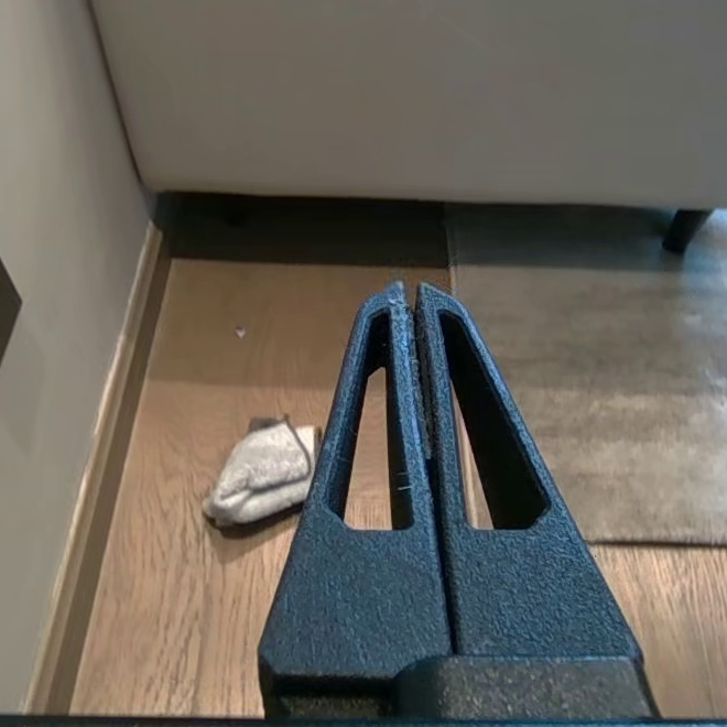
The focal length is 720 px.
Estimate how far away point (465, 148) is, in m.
0.840
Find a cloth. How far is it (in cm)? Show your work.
Position in the image: (261, 473)
Edge pixels: (243, 524), (292, 425)
Size in the image = √((292 − 243)² + (524 − 425)²) = 110 px
Real size ≈ 11.9 cm
Distance from the camera = focal length × real size / size in the image = 720 × 11.9 / 110 = 77.9 cm
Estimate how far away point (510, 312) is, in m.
0.980
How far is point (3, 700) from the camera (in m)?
0.587
